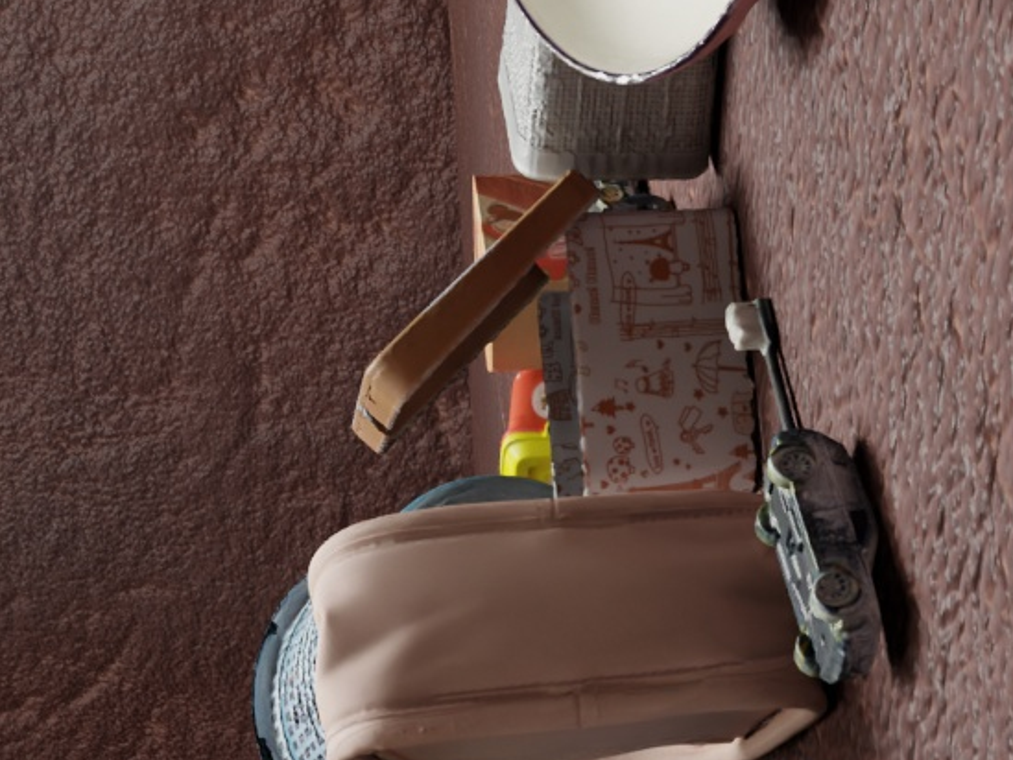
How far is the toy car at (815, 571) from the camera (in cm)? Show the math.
Edge pixels: (785, 430), (862, 675)
True span ≈ 8.6 cm
Span in pixels = √((862 - 785)² + (675 - 430)²) = 257 px
Focal length ≈ 1690 px
Depth = focal length · true span / span in pixels = 1690 · 8.6 / 257 = 56.6 cm
